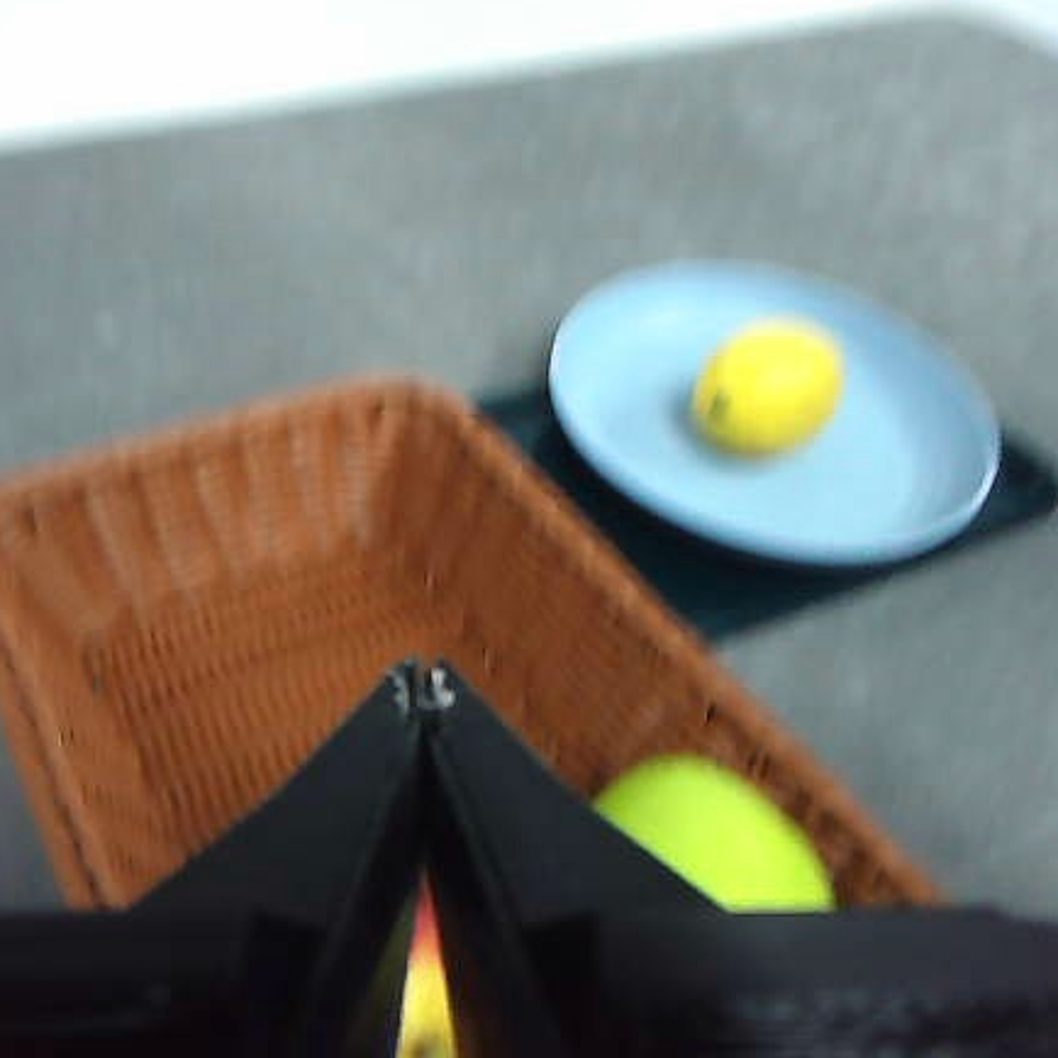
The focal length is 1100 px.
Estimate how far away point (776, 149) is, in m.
0.798
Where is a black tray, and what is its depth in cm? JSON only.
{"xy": [722, 588], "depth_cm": 44.9}
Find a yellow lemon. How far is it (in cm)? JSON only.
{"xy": [771, 386], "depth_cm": 48.0}
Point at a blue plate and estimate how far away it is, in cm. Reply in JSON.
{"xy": [895, 474], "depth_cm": 51.1}
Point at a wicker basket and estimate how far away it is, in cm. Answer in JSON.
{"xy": [186, 596], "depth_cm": 41.7}
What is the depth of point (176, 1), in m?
0.724
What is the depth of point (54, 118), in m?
0.728
